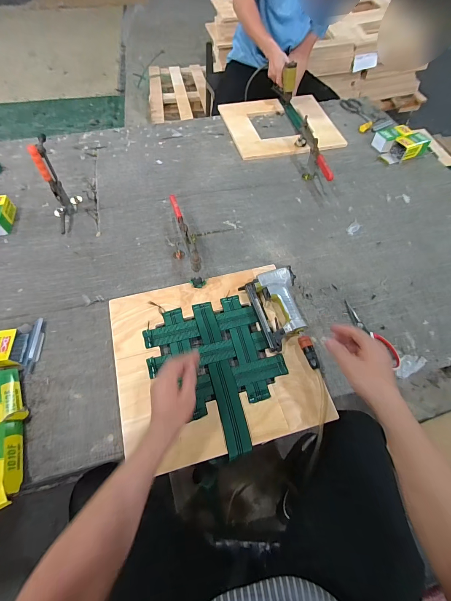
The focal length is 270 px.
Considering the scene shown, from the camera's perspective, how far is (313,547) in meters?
0.52

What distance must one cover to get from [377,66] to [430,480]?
244.1cm

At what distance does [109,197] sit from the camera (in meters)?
0.91

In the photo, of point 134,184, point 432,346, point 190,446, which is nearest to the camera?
point 190,446

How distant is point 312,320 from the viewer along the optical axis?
66.9cm

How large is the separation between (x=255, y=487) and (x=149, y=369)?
0.68 m

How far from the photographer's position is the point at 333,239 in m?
0.82

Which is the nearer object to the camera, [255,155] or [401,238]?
[401,238]

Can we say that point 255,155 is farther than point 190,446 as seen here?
Yes

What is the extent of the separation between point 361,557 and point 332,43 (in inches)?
98.09

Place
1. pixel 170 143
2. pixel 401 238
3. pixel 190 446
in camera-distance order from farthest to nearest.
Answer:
1. pixel 170 143
2. pixel 401 238
3. pixel 190 446

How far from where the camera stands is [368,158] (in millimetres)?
1027

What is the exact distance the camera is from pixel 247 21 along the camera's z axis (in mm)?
1138

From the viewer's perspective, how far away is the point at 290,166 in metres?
1.00

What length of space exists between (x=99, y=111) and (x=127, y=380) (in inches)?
97.64

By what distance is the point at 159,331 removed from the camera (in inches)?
25.29

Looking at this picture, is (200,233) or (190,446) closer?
(190,446)

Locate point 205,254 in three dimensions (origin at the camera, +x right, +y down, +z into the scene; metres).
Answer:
(-0.058, -0.132, 0.790)

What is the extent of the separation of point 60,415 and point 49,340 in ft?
0.60

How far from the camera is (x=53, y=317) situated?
26.50 inches

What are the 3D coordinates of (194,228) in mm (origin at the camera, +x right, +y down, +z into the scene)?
(-95, -222, 840)

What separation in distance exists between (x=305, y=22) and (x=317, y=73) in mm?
901

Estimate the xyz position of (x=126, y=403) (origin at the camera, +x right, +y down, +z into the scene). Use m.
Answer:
(-0.202, 0.211, 0.558)
